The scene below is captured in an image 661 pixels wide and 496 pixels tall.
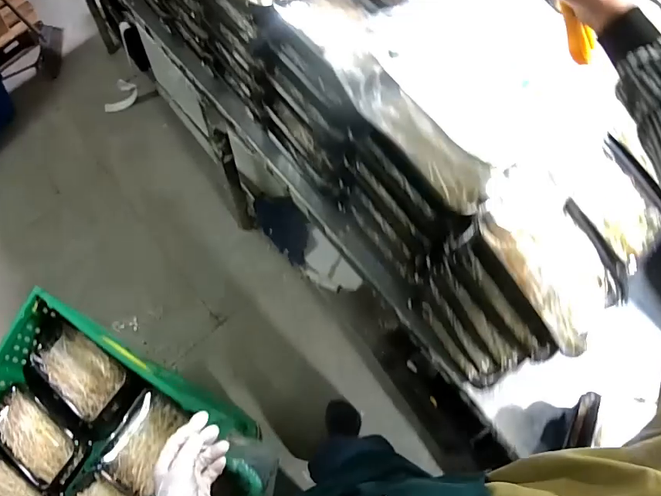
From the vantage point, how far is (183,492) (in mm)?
419

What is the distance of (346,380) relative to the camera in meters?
1.437

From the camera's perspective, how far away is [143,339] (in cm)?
149.7

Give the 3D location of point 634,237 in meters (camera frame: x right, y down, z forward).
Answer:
(0.349, -0.014, 0.469)

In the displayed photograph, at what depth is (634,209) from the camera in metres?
0.482

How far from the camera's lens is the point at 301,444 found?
1359 millimetres

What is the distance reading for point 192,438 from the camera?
18.78 inches

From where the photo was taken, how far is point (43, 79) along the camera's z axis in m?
1.870

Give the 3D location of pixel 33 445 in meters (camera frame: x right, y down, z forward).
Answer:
(-0.530, 0.350, 0.681)

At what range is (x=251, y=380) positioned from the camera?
1.455 meters

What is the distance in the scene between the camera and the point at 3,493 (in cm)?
63.5
